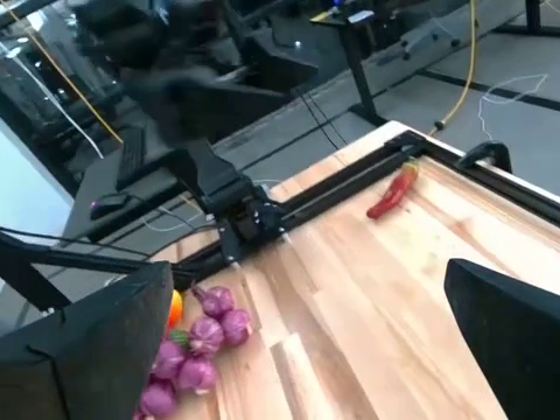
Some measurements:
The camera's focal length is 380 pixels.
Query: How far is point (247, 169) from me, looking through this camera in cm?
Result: 314.6 centimetres
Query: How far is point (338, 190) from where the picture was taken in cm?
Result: 73.5 centimetres
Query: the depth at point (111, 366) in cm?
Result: 7.4 centimetres
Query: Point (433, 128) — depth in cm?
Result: 244.9 centimetres
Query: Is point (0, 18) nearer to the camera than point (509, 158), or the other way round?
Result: point (509, 158)
